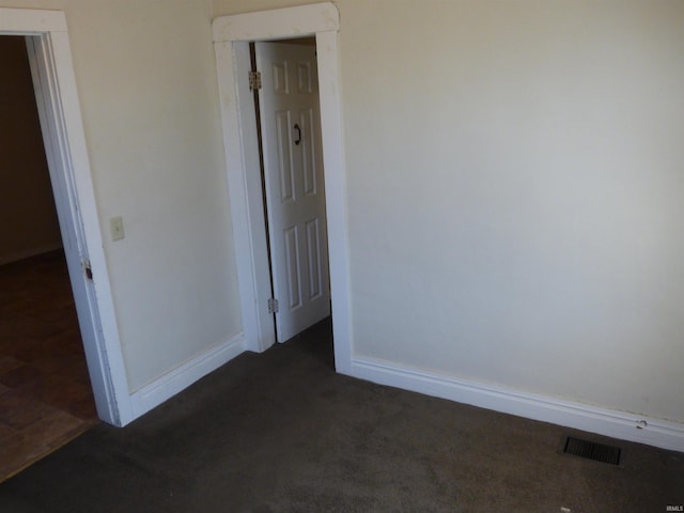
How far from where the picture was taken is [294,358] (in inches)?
145

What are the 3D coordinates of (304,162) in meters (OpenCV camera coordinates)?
(-0.25, -0.63, 3.87)

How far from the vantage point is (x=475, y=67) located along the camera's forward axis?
2.61 m

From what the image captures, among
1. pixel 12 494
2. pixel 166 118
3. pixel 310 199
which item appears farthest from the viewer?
pixel 310 199

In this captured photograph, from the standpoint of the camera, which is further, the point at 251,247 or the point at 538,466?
the point at 251,247

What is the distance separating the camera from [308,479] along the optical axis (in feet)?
8.43

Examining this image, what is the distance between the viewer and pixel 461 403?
3.10m

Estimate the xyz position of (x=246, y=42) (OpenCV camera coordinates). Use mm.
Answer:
(-544, -1220, 3283)

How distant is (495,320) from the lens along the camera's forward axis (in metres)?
2.91

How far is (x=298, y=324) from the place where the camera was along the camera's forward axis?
13.2 feet

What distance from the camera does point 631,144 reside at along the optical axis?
238cm

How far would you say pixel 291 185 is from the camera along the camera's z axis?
378 centimetres

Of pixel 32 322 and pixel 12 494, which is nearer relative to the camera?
pixel 12 494

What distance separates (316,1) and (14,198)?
4508 millimetres

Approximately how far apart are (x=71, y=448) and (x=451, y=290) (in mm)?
2072

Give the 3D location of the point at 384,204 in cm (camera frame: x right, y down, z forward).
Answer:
(22, -27, 302)

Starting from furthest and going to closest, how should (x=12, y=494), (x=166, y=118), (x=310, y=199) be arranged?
(x=310, y=199)
(x=166, y=118)
(x=12, y=494)

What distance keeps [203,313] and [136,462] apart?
990 millimetres

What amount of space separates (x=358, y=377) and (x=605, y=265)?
5.02 ft

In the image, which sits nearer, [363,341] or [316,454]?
[316,454]

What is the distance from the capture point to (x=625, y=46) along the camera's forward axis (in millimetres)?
2303

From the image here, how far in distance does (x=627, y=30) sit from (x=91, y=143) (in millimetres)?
2380

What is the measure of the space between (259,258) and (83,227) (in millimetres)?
1168
